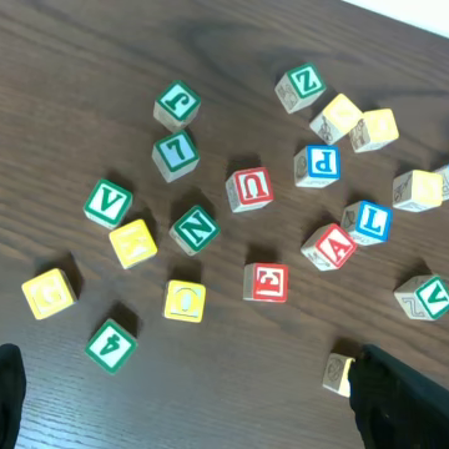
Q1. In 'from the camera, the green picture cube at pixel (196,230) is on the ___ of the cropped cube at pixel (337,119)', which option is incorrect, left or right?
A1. Right

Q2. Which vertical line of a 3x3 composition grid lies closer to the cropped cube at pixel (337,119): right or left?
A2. Right

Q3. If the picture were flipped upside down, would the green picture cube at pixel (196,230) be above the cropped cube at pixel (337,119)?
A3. Yes

